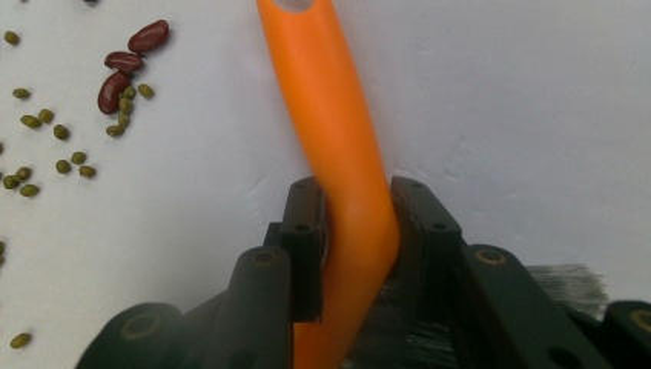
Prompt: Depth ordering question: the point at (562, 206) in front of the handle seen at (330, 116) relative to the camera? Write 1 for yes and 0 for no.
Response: 0

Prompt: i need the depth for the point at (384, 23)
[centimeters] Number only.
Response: 12.0

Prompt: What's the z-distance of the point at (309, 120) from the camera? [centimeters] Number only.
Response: 8.4

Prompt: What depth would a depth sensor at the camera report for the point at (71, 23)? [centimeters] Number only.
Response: 13.4

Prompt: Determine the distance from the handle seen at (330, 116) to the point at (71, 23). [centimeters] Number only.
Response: 12.7

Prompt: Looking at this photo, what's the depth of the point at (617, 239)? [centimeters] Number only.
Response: 10.0

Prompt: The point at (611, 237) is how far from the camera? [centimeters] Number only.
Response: 10.1

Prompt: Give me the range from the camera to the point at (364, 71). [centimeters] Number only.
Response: 11.8

